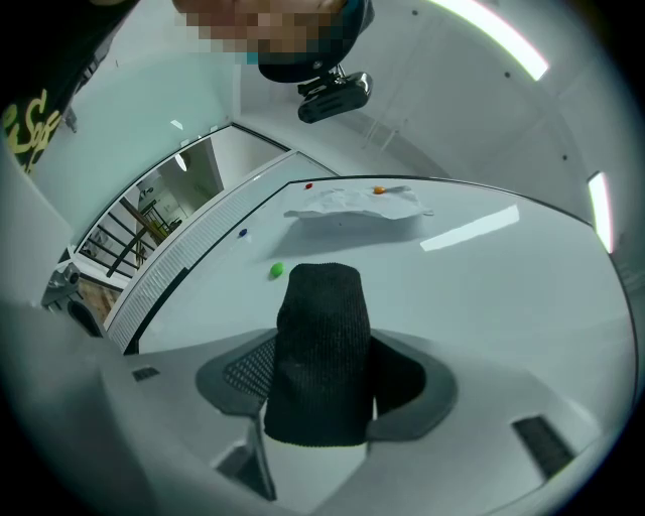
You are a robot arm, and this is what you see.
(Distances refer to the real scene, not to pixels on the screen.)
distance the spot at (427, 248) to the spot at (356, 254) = 11cm
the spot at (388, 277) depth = 19cm
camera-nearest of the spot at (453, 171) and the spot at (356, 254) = The spot at (356, 254)
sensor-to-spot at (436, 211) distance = 24cm
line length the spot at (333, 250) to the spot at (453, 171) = 234cm
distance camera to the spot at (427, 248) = 20cm
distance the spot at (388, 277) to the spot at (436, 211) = 18cm
